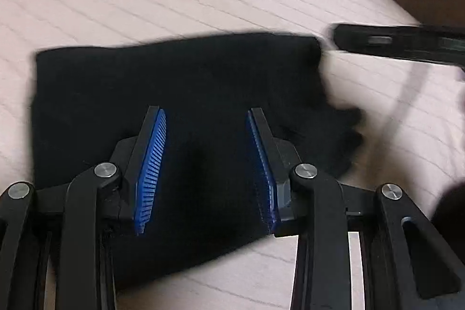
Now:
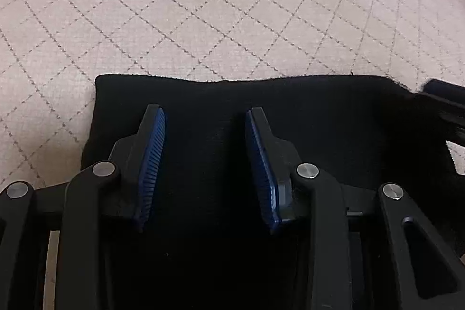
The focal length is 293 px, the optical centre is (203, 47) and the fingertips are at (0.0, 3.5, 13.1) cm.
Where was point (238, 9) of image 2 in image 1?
[140, 18]
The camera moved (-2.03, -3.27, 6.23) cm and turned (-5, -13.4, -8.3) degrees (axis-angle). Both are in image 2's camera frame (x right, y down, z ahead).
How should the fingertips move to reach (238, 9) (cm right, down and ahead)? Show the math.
Match in image 1: (140, 18)
Lens distortion: too large to triangulate
Depth ≈ 25.2 cm
Right of the camera = (x - centre x) * depth / focal length = (238 - 203) * 25.2 / 293 = 3.0 cm
Down from the camera = (y - centre y) * depth / focal length = (9 - 47) * 25.2 / 293 = -3.3 cm
From the fingertips = (right, down, depth) - fingertips = (3.0, -3.3, 25.2) - (0.0, 3.5, 13.1) = (3.0, -6.8, 12.1) cm
Between the fingers? no
